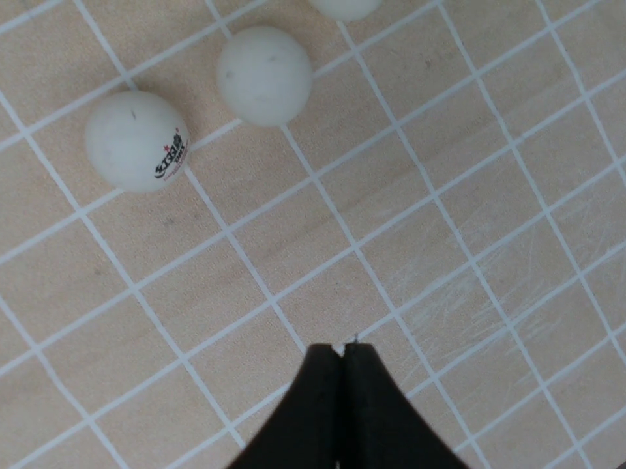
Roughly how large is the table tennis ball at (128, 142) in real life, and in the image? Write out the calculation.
Actual size ~ 3.8 cm
Edges: (85, 142), (189, 142)
Size in the image = 189 - 85 = 104 px
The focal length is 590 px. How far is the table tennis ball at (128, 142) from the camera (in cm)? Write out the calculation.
Distance from the camera = focal length * actual size / size in the image = 590 * 3.8 / 104 = 21.6 cm
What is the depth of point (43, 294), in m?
0.253
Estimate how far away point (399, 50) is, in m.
0.281
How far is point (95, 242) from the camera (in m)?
0.256
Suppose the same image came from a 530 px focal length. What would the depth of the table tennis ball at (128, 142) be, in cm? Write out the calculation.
Distance from the camera = focal length * actual size / size in the image = 530 * 3.8 / 104 = 19.4 cm
